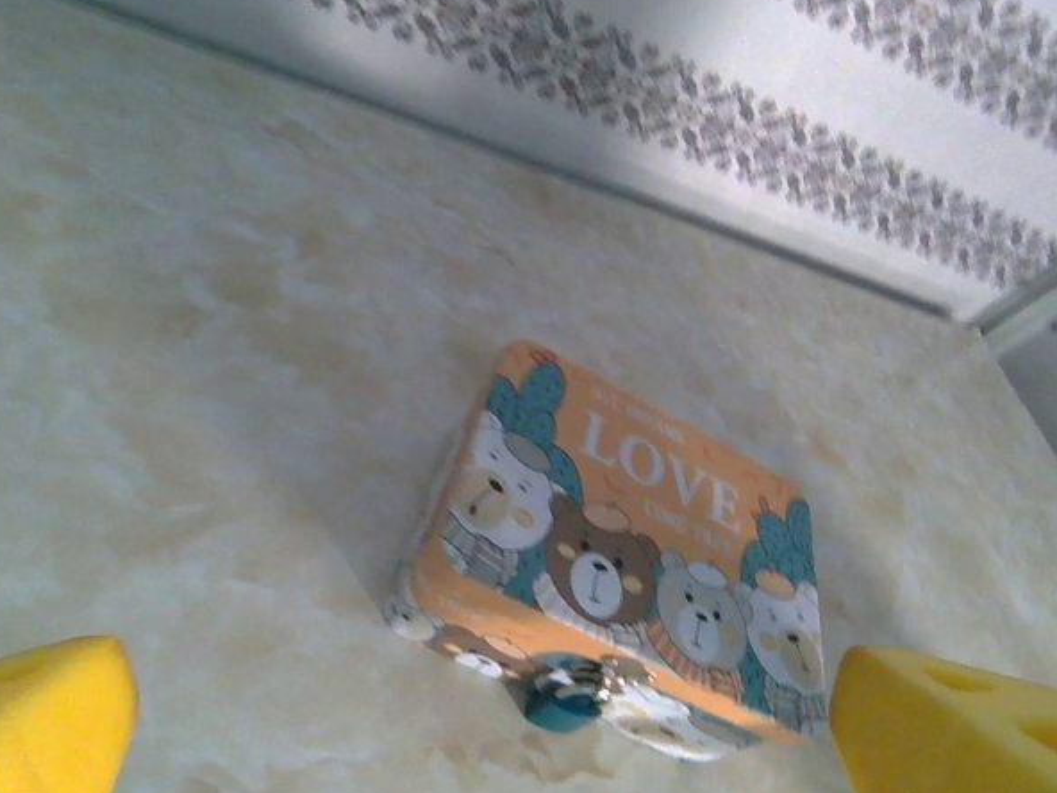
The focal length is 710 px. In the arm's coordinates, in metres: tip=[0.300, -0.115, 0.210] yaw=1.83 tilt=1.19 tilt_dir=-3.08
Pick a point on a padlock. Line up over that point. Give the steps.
Padlock: at (561, 704)
Going straight down, the gripper lands: below the image
Error right in the image ~ 0.119 m
Error up in the image ~ 0.059 m
Image right, in the arm's axes = (cos(yaw), sin(yaw)) = (cos(1.83), sin(1.83)) = (-0.256, 0.967)
Image up, in the arm's axes = (-sin(yaw), cos(yaw)) = (-0.967, -0.256)
Move = error right * image right + error up * image up = 0.119 * (-0.256, 0.967) + 0.059 * (-0.967, -0.256) = (-0.088, 0.100) m
Goal = tip + move = (0.300, -0.115) + (-0.088, 0.100) = (0.212, -0.015) m
Length of the move = sqrt((-0.088)**2 + 0.100**2) = 0.133 m
Lined up already (within 0.02 m)? 0.133 >= 0.02, so no
